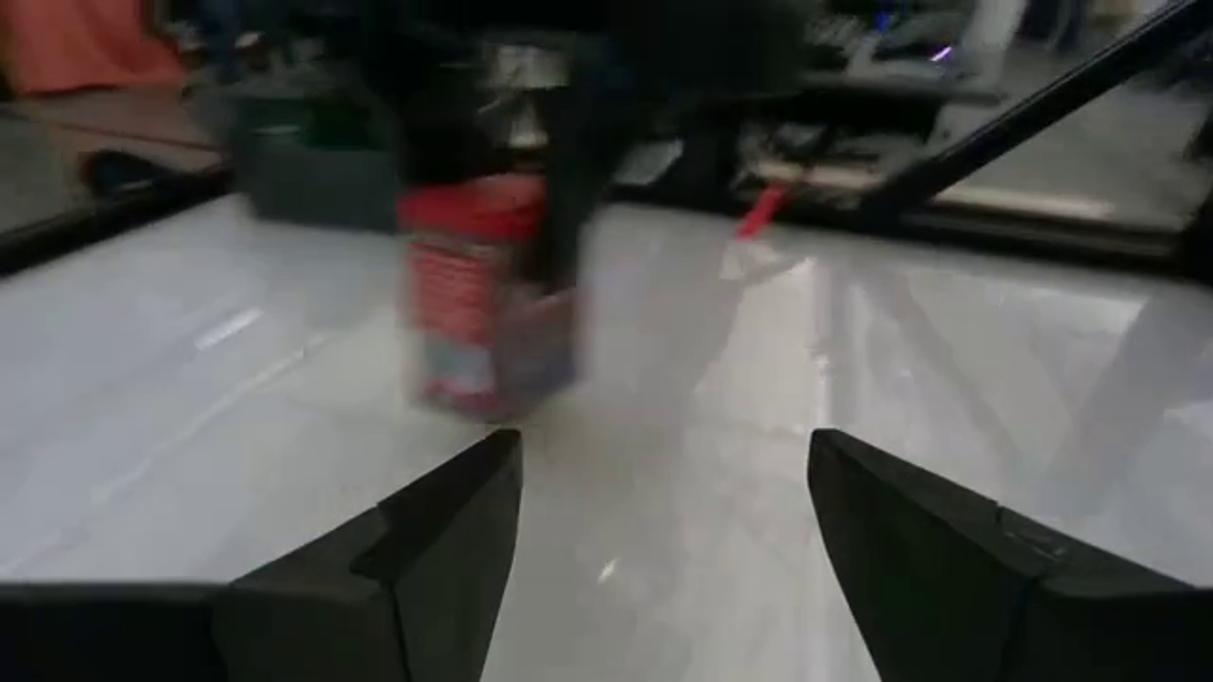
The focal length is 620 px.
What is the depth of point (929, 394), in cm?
29.9
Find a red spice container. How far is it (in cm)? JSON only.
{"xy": [499, 330], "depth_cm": 21.4}
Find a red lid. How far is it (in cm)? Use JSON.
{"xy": [486, 207], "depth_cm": 19.8}
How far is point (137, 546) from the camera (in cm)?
20.1
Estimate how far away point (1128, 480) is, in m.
0.252
